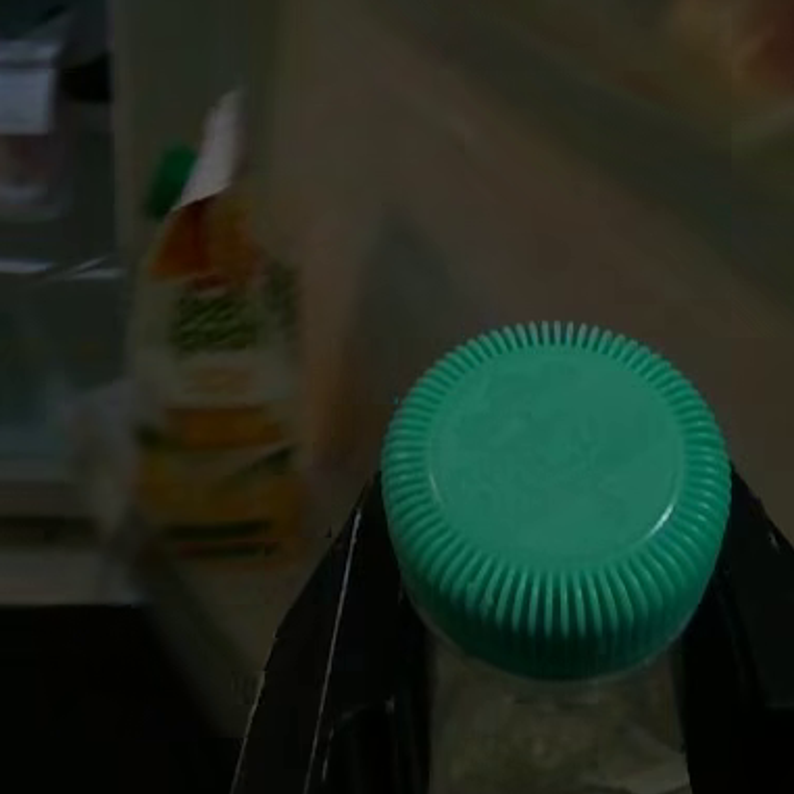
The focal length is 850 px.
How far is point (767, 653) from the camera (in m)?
0.067
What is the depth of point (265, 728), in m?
0.067
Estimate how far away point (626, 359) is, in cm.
8.2
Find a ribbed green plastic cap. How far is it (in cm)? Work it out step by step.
Location: (555, 461)
Edges: (555, 324), (555, 678)
Size in the image = 678 - 324 = 354 px
True size ≈ 3.2 cm
Distance from the camera = focal length · true size / size in the image = 850 · 3.2 / 354 = 7.7 cm
